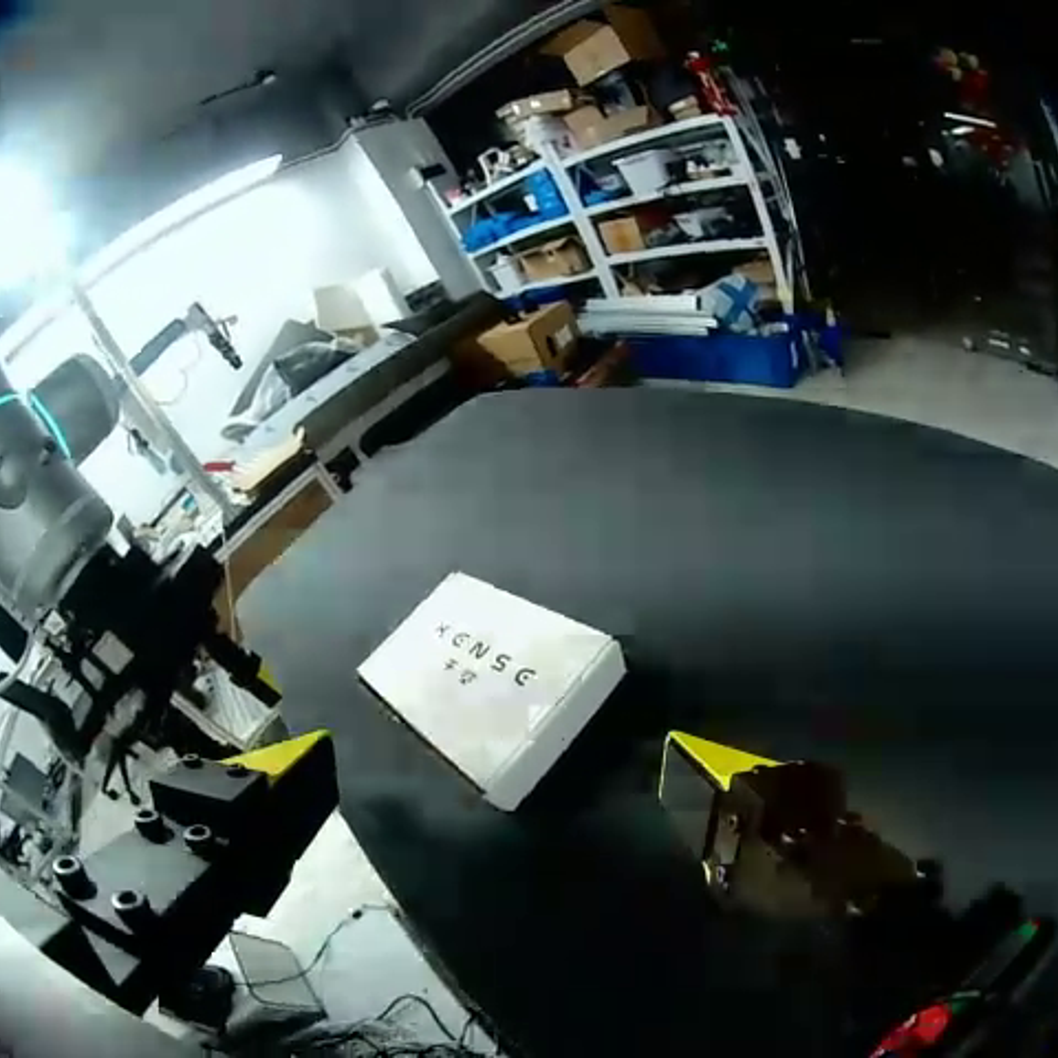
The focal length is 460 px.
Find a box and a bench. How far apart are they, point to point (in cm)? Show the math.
Box: at (492, 682), depth ~ 35.4 cm
Bench: at (812, 532), depth ~ 35.9 cm
Difference in the image plane ~ 32.3 cm
Depth difference = 35.9 - 35.4 = 0.5 cm
Distance = sqrt(difference in the image plane**2 + depth difference**2) = sqrt(32.3**2 + 0.5**2) = 32.3 cm
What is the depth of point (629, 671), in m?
0.354
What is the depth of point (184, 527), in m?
1.497
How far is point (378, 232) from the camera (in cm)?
296.3
